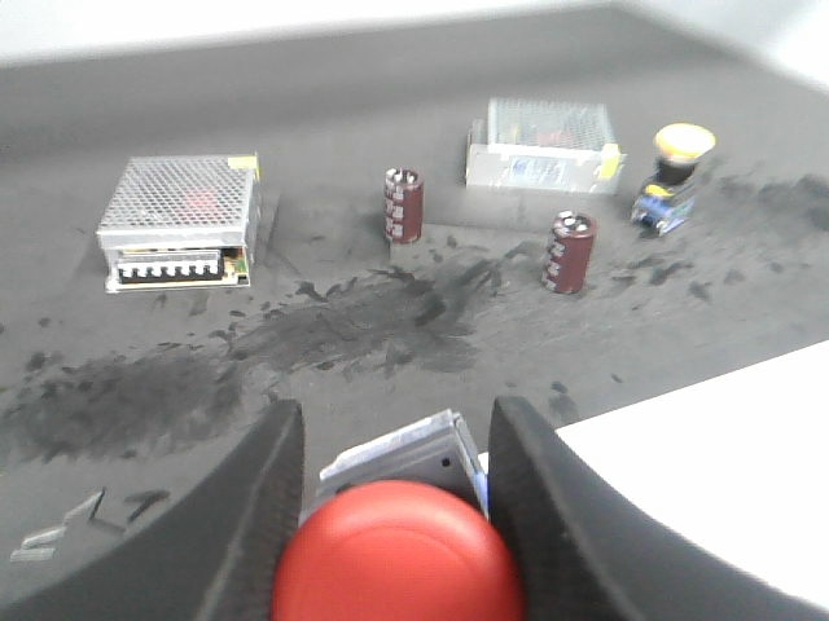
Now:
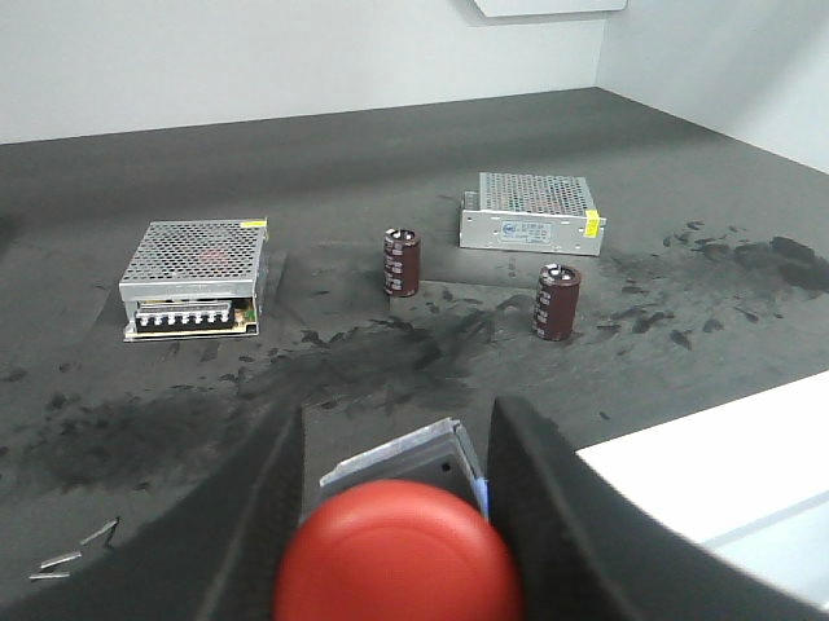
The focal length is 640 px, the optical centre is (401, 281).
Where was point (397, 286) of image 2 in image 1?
[398, 232]
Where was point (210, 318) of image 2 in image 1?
[198, 269]
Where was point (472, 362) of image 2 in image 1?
[477, 318]
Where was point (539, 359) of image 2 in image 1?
[549, 314]
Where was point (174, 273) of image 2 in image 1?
[156, 219]
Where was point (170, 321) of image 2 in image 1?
[155, 272]
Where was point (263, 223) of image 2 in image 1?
[253, 160]
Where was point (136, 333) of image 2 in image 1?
[119, 284]
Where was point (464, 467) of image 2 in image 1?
moved
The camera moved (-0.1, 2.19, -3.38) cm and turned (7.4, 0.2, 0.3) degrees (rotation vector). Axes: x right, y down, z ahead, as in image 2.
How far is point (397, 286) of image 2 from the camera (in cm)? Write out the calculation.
Match in image 1: (398, 232)
Lens distortion: small
Corrected for the turn = (398, 232) rotated by (-7.4, -0.2, -0.3) degrees = (396, 315)
Shift in y = 315 - 286 = 29 px
Pixels from centre = 315 - 281 = 34 px
Depth = (focal length · move down - pixels from centre · move ahead) / shift = (640 · 2.19 - 34 · (-3.38)) / 29 = (1401.6 - (-114.92)) / 29 = 1516.52 / 29 = 52.3 cm
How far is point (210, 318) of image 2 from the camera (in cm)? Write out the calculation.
Match in image 1: (198, 269)
Lens distortion: small
Corrected for the turn = (198, 269) rotated by (-7.4, -0.2, -0.3) degrees = (194, 353)
Shift in y = 353 - 318 = 35 px
Pixels from centre = 353 - 281 = 72 px
Depth = (focal length · move down - pixels from centre · move ahead) / shift = (640 · 2.19 - 72 · (-3.38)) / 35 = (1401.6 - (-243.36)) / 35 = 1644.96 / 35 = 47.0 cm
